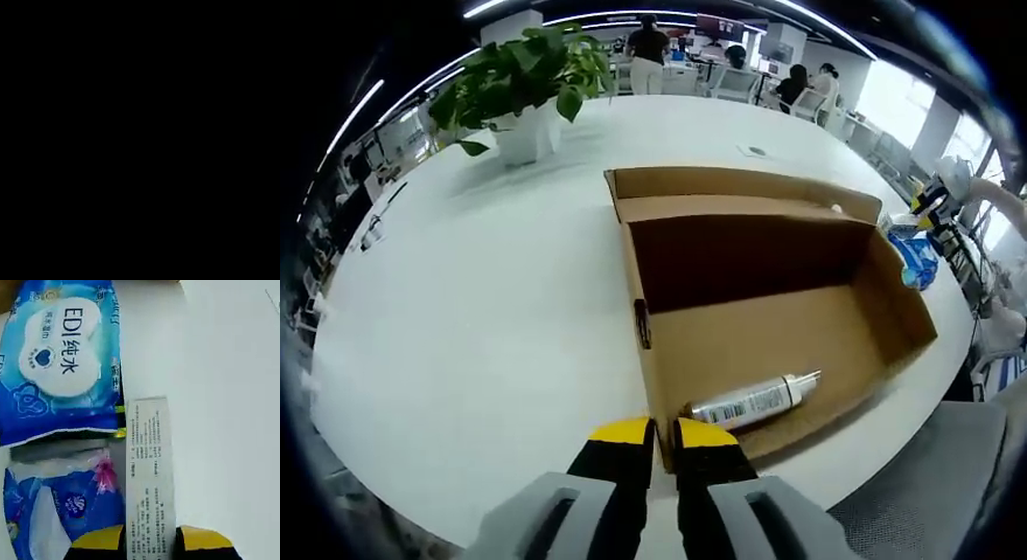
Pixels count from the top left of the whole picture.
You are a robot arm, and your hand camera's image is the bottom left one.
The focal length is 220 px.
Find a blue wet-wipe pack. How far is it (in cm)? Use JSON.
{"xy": [59, 357], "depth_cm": 16.7}
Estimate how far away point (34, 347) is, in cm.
16.4
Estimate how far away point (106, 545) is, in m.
0.09
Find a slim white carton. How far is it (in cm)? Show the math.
Pixel: (151, 489)
Edge pixels: (126, 492), (174, 491)
Size in pixels = √((174 - 126)² + (492 - 491)²) = 48 px
Actual size ≈ 2.6 cm
Depth = focal length · actual size / size in pixels = 220 · 2.6 / 48 = 11.9 cm
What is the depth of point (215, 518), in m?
0.20
